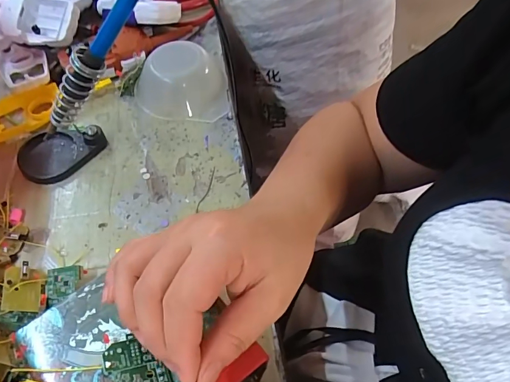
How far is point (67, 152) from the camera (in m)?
0.414
